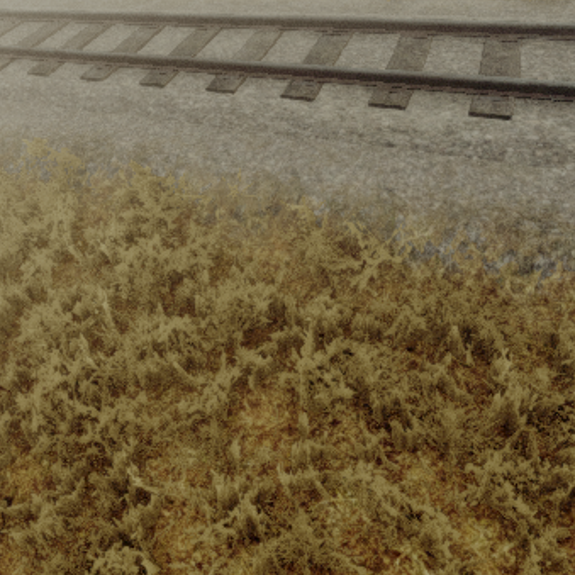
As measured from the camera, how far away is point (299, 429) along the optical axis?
14.9 feet

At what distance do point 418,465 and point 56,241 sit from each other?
4.15 meters

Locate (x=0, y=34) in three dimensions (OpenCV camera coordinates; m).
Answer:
(-5.41, -4.78, 8.98)

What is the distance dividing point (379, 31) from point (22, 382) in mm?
6577

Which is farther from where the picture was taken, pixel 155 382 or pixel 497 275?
pixel 497 275

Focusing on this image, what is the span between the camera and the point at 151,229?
18.9 ft

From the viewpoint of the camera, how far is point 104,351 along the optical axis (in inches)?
202

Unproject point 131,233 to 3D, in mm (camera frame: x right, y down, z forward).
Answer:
(-1786, -621, 5972)

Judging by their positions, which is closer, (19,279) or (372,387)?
(372,387)

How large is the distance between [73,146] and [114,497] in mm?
4480

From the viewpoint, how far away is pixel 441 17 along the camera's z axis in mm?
8051

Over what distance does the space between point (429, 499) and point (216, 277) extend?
8.90 feet

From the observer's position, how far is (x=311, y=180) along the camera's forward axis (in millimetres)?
5887

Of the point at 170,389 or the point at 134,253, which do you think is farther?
the point at 134,253

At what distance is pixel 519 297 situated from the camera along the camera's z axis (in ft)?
17.4

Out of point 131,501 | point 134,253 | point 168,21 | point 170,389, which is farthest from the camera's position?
point 168,21

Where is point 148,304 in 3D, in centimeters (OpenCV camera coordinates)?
(-138, 16, 528)

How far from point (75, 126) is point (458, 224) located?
16.3ft

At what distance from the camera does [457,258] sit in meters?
5.44

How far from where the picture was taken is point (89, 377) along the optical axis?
473cm

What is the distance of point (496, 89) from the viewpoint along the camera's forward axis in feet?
21.0

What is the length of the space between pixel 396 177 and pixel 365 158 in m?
0.44

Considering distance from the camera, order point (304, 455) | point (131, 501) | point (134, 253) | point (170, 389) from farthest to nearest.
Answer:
point (134, 253) → point (170, 389) → point (304, 455) → point (131, 501)
